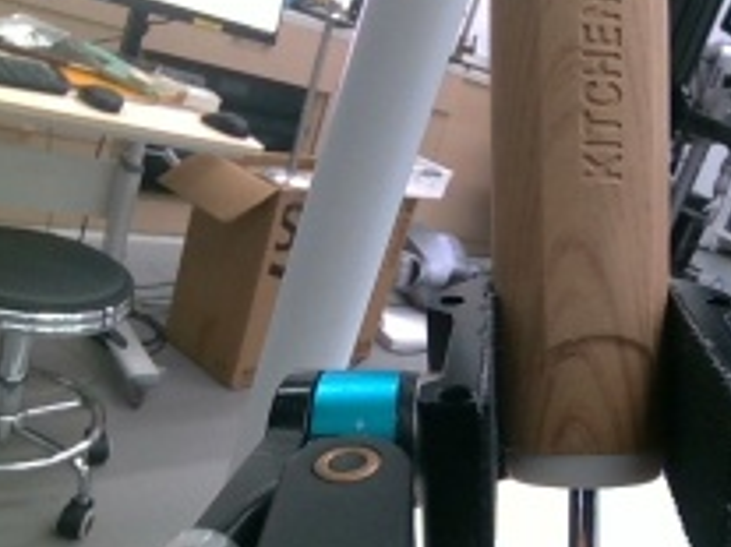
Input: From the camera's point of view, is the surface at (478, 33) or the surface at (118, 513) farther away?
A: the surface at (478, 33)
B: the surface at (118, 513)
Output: A
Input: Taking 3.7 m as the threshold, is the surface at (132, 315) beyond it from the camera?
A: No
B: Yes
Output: A
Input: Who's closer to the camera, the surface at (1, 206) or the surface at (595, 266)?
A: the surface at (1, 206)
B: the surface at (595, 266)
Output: B
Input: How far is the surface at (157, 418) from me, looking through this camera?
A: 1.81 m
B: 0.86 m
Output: A
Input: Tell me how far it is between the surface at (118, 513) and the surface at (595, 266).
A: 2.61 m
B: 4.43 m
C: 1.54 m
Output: C
